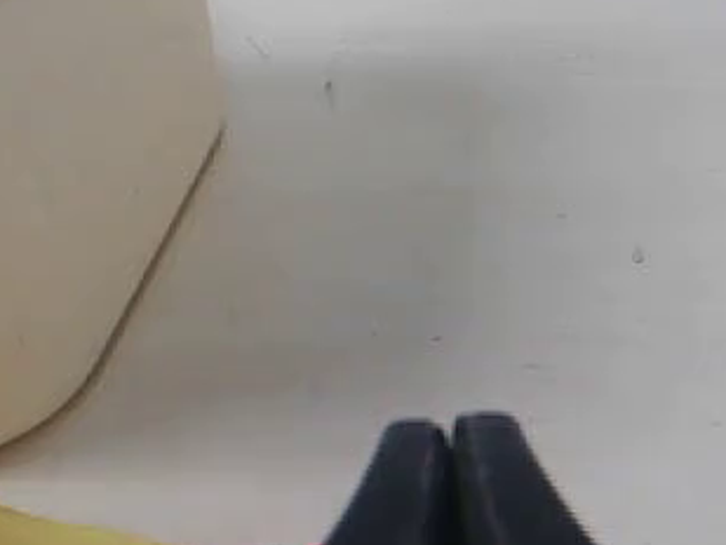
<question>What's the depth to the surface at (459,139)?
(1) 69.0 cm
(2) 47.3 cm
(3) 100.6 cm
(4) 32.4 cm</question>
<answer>2</answer>
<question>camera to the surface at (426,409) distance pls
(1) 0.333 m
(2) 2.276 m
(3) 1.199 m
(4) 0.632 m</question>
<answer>1</answer>
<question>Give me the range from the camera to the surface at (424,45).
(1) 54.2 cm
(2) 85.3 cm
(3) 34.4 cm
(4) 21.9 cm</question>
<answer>1</answer>
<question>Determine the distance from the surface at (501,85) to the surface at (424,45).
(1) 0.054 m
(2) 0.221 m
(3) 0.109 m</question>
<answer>1</answer>
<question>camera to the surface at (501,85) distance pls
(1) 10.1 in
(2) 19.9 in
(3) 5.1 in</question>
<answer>2</answer>
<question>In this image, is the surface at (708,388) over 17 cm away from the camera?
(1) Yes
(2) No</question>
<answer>1</answer>
